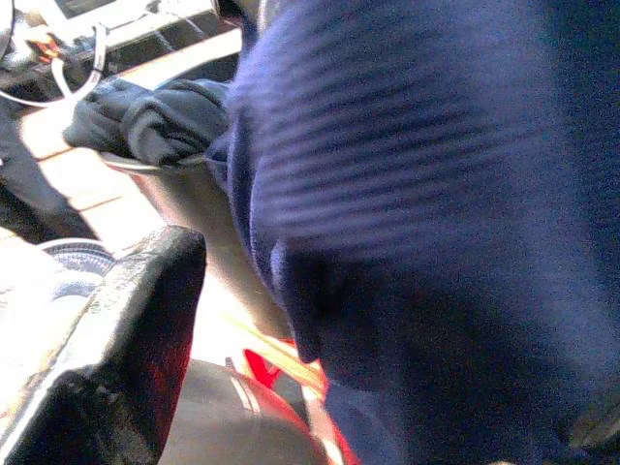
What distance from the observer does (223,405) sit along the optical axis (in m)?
0.277

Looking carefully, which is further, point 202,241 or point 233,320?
point 233,320

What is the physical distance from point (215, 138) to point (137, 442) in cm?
23.5

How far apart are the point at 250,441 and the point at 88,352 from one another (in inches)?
9.44

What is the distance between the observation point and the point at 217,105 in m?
0.283

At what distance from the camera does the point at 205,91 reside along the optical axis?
0.284 metres

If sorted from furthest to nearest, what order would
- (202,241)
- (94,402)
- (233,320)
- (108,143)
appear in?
1. (233,320)
2. (108,143)
3. (202,241)
4. (94,402)

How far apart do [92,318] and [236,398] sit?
0.258 metres

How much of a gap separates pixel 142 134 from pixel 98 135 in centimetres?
5.8

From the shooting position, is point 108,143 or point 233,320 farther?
point 233,320

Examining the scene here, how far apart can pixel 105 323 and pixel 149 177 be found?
257 mm

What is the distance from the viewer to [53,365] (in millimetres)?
55

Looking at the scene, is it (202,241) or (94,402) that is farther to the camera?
(202,241)

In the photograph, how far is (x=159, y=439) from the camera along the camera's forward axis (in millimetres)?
68

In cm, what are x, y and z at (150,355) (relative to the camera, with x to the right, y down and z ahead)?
(-2.7, 2.1, 6.5)

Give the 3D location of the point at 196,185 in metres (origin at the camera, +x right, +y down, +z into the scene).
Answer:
(-0.085, -0.031, 0.291)

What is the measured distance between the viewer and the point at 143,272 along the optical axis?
69mm

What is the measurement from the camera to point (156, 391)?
67 millimetres

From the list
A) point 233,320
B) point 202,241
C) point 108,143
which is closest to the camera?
point 202,241

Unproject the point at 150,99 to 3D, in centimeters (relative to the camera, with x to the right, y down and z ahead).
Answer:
(-11.2, -9.0, 27.3)

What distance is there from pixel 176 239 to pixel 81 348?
3.1 cm

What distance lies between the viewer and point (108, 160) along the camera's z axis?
0.305 meters

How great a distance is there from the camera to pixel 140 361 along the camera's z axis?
0.203 feet
